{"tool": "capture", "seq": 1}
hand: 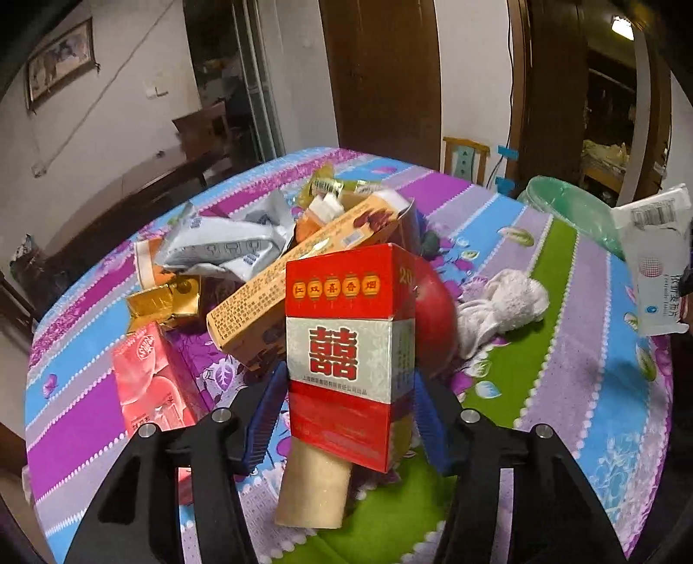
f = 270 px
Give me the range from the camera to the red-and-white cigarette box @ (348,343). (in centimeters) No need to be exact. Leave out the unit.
9
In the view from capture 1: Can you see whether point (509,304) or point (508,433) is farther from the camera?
point (509,304)
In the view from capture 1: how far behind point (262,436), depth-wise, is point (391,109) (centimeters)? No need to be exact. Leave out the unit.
147
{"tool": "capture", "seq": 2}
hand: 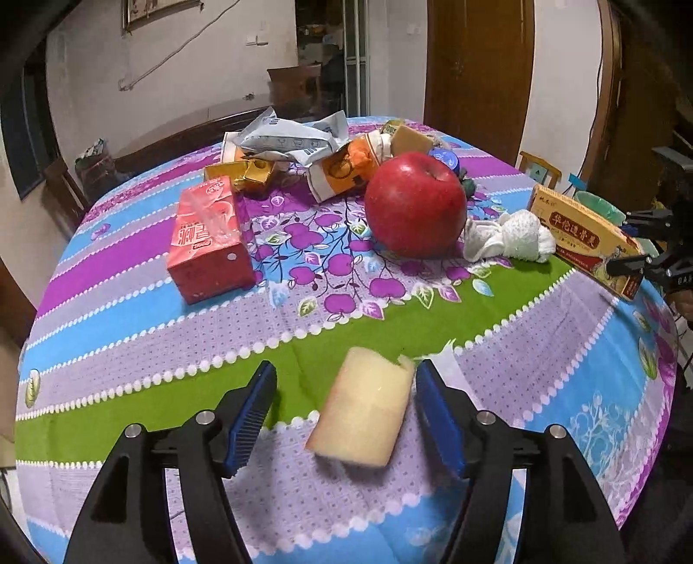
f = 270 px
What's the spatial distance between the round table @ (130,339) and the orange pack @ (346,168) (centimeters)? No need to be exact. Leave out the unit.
24
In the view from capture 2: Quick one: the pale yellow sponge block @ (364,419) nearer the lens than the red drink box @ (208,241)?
Yes
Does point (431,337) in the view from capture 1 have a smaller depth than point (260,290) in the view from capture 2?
Yes
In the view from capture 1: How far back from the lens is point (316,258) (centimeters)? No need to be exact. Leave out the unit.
11
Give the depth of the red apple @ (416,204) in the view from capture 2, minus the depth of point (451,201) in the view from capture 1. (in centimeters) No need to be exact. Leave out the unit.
-17
